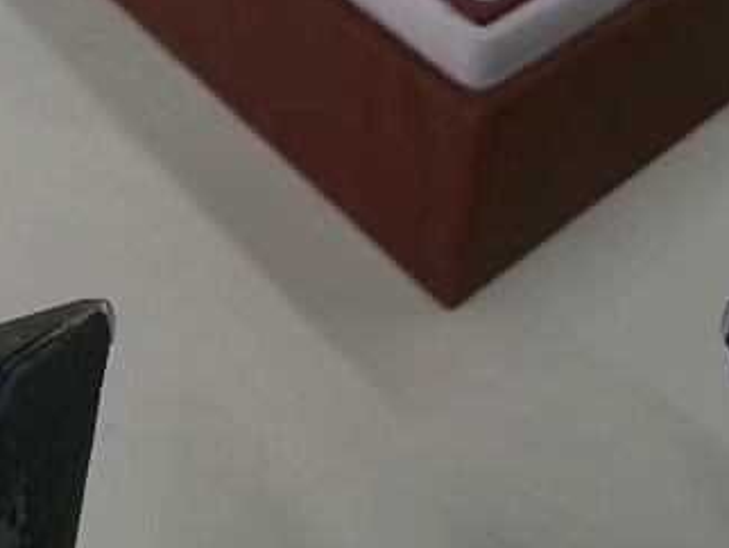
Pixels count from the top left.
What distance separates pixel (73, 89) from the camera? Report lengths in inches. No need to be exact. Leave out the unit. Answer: 8
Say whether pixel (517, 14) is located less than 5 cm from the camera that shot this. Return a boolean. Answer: false
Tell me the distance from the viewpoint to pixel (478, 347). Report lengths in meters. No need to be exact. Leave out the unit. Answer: 0.16
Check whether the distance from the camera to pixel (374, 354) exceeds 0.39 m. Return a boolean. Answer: false
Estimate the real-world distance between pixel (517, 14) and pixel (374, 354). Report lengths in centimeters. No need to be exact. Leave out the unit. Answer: 7
